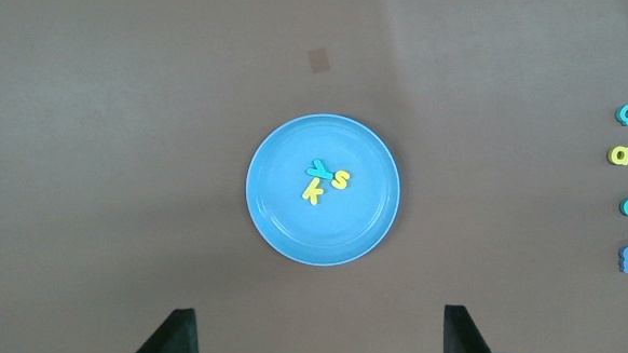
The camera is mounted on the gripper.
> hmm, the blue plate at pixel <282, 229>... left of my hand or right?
Left
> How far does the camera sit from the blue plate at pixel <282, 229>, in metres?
0.557 meters
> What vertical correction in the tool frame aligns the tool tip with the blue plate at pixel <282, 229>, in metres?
0.068 meters down
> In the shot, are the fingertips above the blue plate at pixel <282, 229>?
No
